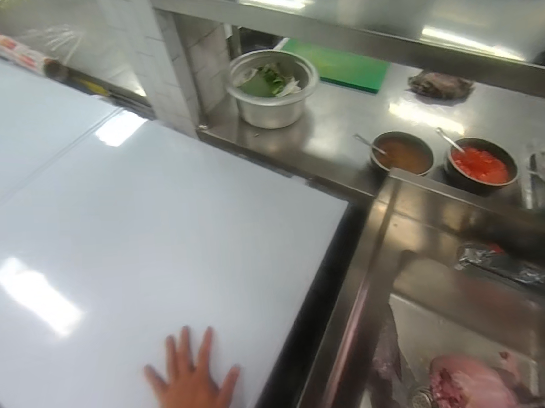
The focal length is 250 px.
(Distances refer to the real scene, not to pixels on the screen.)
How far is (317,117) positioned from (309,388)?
2.582 feet

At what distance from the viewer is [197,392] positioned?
1.395ft

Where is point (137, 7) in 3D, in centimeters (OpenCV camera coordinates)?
(-31.8, -46.5, 59.1)

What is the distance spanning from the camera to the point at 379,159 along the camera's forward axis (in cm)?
74.1

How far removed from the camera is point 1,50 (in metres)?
1.095

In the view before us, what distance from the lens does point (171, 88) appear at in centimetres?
78.3

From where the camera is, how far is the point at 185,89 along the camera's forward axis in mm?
755

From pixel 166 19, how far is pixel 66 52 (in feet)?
2.926

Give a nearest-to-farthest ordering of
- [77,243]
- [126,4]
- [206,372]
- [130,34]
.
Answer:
1. [206,372]
2. [126,4]
3. [130,34]
4. [77,243]

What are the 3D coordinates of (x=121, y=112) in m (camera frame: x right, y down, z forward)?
(-0.539, -0.327, 0.892)

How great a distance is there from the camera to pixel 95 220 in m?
0.895

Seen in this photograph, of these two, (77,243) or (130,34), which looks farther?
(77,243)

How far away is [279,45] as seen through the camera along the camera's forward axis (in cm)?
87.5

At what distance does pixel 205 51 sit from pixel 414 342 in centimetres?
112.5

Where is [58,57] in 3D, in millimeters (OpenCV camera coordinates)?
(-963, -662, 1127)

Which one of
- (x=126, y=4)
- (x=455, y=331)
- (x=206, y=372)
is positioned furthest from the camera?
(x=455, y=331)

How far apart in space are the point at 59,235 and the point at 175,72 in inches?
26.55

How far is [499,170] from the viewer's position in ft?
2.242

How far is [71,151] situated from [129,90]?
12.83 inches

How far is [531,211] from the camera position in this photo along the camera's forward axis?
533mm

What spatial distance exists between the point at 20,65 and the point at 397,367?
180.6 centimetres

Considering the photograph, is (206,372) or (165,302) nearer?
(206,372)

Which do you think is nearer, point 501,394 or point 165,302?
point 501,394
